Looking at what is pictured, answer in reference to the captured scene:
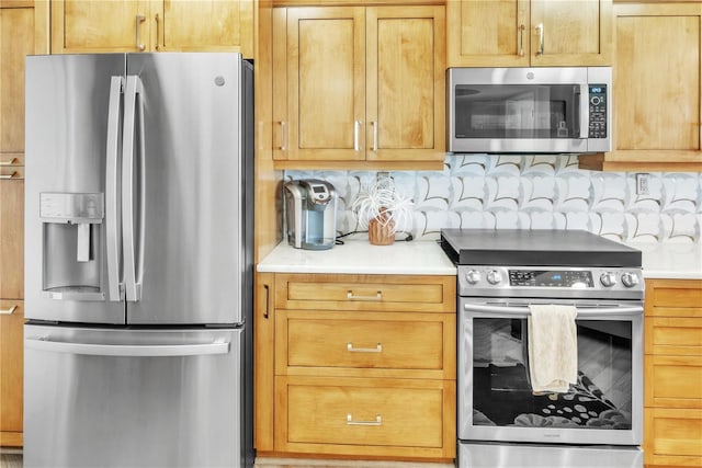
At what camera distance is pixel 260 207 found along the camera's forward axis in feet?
7.41

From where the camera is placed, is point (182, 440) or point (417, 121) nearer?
point (182, 440)

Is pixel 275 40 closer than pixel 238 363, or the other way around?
pixel 238 363

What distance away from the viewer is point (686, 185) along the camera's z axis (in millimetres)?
2758

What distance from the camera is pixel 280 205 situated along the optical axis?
2797 mm

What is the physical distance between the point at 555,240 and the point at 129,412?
6.17 ft

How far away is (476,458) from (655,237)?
60.0 inches

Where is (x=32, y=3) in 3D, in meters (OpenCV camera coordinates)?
(-1.34, -0.97, 2.28)

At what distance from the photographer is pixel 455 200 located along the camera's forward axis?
283cm

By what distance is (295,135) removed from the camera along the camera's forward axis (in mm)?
2543

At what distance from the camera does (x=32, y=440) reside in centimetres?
205

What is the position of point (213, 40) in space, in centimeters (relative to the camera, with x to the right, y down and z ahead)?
(-56, -79, 220)

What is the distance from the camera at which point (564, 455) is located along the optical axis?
83.0 inches

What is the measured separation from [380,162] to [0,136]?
1.66 meters

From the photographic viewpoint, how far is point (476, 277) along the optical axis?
6.88 feet

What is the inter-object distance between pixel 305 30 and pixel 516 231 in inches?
56.2

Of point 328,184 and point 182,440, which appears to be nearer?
point 182,440

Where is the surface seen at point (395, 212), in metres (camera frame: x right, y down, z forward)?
(0.23, -0.11, 2.75)

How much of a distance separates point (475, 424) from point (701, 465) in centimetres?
92

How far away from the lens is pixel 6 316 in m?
2.34

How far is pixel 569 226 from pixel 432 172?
2.50 feet
